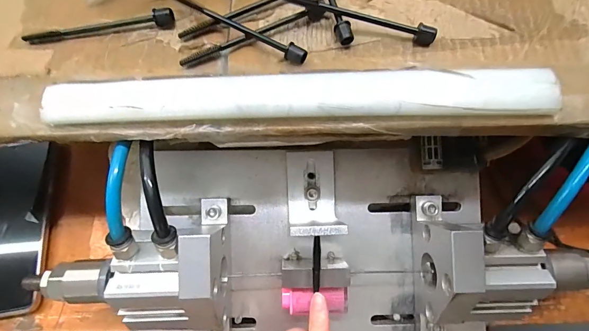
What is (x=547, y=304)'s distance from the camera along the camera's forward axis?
28.5 centimetres

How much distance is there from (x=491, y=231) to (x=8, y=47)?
1.104 feet

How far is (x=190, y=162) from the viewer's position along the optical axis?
0.893ft

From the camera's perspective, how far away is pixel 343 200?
0.881ft

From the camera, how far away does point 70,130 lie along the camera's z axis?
198 mm

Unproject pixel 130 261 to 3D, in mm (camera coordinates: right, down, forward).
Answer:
(-103, 61, 207)

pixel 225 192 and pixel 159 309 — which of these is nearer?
pixel 159 309

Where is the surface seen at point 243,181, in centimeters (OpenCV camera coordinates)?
(-4.1, 1.3, 26.9)

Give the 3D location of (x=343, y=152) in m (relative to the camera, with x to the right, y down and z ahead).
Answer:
(0.040, -0.011, 0.269)

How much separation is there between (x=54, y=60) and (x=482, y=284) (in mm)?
307

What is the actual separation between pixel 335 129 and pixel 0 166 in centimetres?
34.3

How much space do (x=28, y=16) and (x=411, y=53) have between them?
0.261 metres

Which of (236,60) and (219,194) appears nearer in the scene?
(236,60)

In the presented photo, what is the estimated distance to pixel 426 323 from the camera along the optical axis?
251 mm

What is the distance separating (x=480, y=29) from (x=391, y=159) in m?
0.109

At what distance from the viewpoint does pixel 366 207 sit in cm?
26.9

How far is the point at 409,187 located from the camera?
0.271 meters

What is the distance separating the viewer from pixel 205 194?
0.271 metres

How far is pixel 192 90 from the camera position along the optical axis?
7.49 inches

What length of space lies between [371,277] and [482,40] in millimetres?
187

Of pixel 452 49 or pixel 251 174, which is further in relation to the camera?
pixel 251 174
